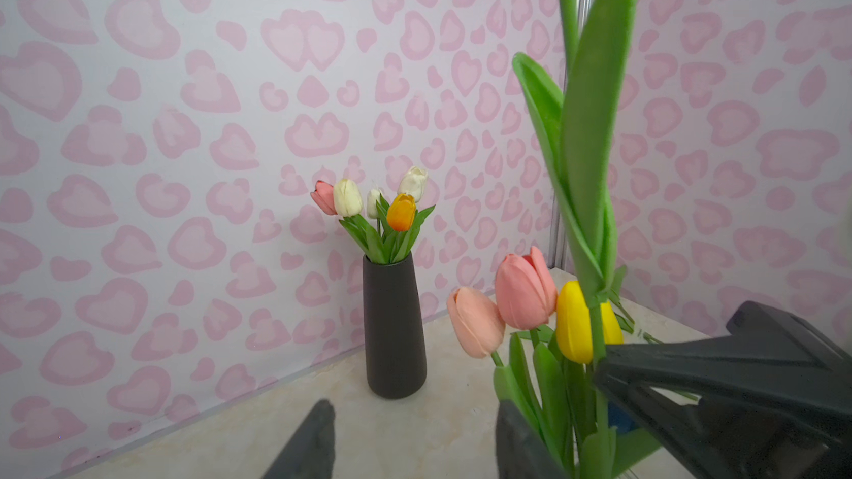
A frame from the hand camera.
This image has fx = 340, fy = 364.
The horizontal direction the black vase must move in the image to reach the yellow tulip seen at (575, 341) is right.
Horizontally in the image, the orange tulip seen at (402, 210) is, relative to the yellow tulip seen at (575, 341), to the left.
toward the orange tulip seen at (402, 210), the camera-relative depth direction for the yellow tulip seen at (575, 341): farther
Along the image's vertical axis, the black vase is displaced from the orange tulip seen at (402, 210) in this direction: down.
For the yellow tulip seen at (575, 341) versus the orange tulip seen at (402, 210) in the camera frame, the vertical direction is down.
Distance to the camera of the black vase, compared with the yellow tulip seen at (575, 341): farther.
